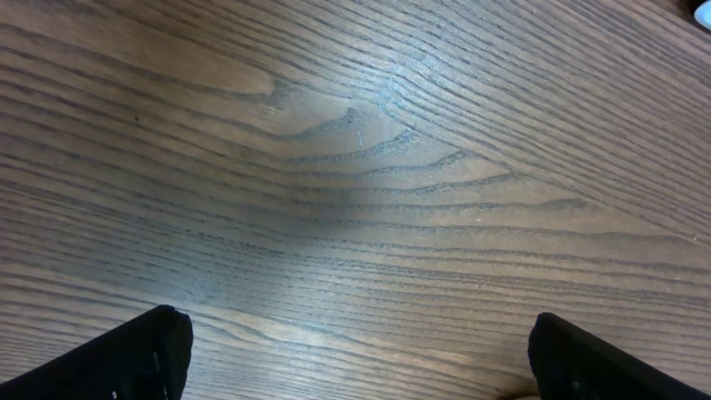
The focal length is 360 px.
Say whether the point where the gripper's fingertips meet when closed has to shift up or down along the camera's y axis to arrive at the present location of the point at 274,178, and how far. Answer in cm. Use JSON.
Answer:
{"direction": "up", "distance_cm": 4.5}

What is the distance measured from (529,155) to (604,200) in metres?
0.062

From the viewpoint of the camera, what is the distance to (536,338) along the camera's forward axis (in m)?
0.094

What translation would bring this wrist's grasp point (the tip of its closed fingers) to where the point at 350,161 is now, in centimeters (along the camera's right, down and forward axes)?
(-0.2, -5.3, 8.5)

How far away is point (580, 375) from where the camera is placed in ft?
0.249

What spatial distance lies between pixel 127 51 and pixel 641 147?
10.56 inches

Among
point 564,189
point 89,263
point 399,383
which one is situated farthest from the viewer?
point 399,383

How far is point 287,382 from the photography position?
21.5 cm

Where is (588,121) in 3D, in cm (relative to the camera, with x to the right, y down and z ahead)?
(12.6, -4.3, 19.5)

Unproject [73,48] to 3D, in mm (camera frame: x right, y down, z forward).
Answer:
(-115, -62, 145)

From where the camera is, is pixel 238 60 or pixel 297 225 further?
pixel 297 225

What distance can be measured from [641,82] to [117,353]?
0.254m

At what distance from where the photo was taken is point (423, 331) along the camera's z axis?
0.725 feet

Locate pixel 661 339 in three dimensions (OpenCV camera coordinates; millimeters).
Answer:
(222, 101, 260)

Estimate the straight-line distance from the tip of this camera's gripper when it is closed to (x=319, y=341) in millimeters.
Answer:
126

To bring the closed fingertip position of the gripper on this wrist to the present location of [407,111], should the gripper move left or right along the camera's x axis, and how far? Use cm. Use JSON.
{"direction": "right", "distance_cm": 2.6}

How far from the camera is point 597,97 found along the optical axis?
7.55 inches

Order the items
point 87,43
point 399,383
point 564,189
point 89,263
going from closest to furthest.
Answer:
point 87,43 < point 89,263 < point 564,189 < point 399,383

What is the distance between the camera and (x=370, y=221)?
192 millimetres

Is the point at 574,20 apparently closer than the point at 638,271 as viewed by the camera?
Yes

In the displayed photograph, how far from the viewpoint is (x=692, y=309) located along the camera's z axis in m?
0.256

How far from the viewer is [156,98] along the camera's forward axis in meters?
0.156

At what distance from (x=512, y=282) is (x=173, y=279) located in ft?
0.633

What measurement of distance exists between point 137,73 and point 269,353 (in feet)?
0.519

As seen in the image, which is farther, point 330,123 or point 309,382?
point 309,382

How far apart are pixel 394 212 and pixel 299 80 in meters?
0.082

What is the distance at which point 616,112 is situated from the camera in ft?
0.645
